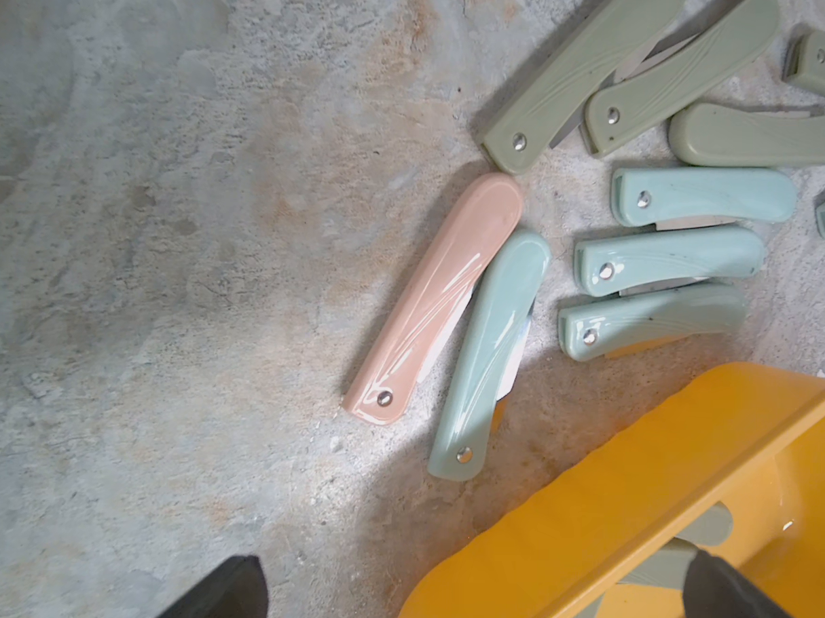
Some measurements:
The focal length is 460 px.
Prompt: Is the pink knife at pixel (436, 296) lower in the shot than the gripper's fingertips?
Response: No.

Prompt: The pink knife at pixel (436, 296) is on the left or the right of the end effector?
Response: My answer: left.

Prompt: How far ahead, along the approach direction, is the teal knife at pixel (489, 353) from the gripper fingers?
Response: 8.6 cm from the fingertips.

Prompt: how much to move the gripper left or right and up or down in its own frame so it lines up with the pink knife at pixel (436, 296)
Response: It's 1.5 cm left and 2.1 cm up.

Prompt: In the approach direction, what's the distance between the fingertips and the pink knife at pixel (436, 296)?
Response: Still 8.3 cm.

